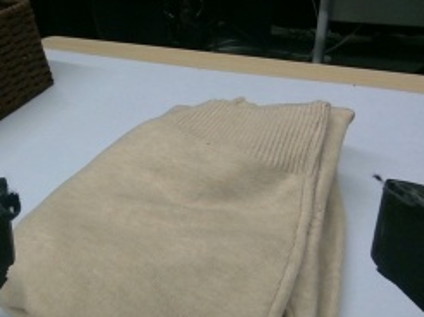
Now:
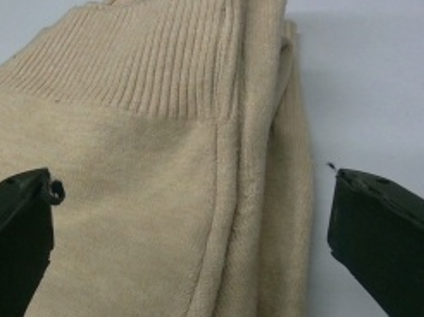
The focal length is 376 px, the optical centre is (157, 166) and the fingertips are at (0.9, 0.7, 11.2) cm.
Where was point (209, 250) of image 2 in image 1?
[298, 235]
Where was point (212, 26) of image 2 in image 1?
[310, 129]
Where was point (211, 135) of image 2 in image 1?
[300, 182]
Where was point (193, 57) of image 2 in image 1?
[297, 141]
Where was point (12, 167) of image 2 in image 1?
[178, 170]
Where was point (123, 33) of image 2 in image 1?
[250, 120]
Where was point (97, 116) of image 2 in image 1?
[237, 156]
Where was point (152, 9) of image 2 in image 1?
[270, 113]
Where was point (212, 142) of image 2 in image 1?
[301, 185]
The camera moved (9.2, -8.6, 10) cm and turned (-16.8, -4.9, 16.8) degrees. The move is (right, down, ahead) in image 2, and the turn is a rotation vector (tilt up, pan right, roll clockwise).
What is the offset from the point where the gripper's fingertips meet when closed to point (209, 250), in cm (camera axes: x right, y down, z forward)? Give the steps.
Same point in image 1: (298, 235)
Lens distortion: small
Without the rotation = (298, 235) rotated by (16.8, 4.9, -16.8) degrees = (335, 75)
Shift in y = 75 − 250 = -175 px
Pixels from centre = 75 − 166 = -91 px
Depth = (focal length × move down − pixels from centre × move ahead) / shift = (376 × (-8.6) − (-91) × 10) / (-175) = (-3233.6 − (-910)) / (-175) = -2323.6 / (-175) = 13.3 cm
Right of the camera = (x − centre x) × depth / focal length = (209 − 157) × 13.3 / 376 = 1.8 cm
Down from the camera = (y − centre y) × depth / focal length = (250 − 166) × 13.3 / 376 = 3.0 cm
From the fingertips = (right, down, depth) − fingertips = (1.8, 3.0, 13.3) − (0.9, 0.7, 11.2) = (0.9, 2.3, 2.1) cm
Between the fingers? no
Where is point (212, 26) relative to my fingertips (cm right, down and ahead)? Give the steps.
Same point in image 1: (310, 129)
Lens distortion: small
Without the rotation = (310, 129) rotated by (16.8, 4.9, -16.8) degrees = (328, -48)
Shift in x = 328 − 212 = 116 px
Pixels from centre = 328 − 157 = 171 px
Depth = (focal length × move right − pixels from centre × move ahead) / shift = (376 × 9.2 − 171 × 10) / 116 = (3459.2 − 1710) / 116 = 1749.2 / 116 = 15.1 cm
Right of the camera = (x − centre x) × depth / focal length = (212 − 157) × 15.1 / 376 = 2.2 cm
Down from the camera = (y − centre y) × depth / focal length = (26 − 166) × 15.1 / 376 = -5.6 cm
From the fingertips = (right, down, depth) − fingertips = (2.2, -5.6, 15.1) − (0.9, 0.7, 11.2) = (1.3, -6.3, 3.9) cm
Between the fingers? no
